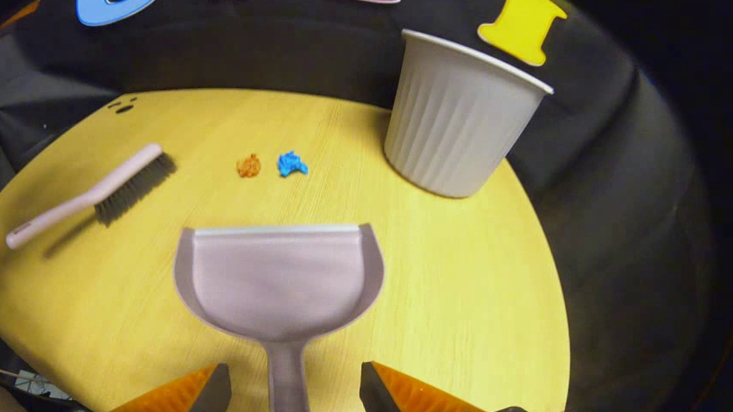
Say whether the spot at [388, 96] is located less than 1400 millimeters from the camera that shot this.
yes

Depth of the spot at [403, 330] from the viewer?
244 millimeters

How far off is the spot at [190, 160] from the spot at [403, 330]?
401 millimeters

In this picture, how far from the camera is the spot at [467, 315]?
272 millimeters

Which is more close to camera, the spot at [504, 198] or the spot at [346, 359]?
the spot at [346, 359]

What's the distance from my viewpoint to the spot at [190, 160]?
363 millimeters

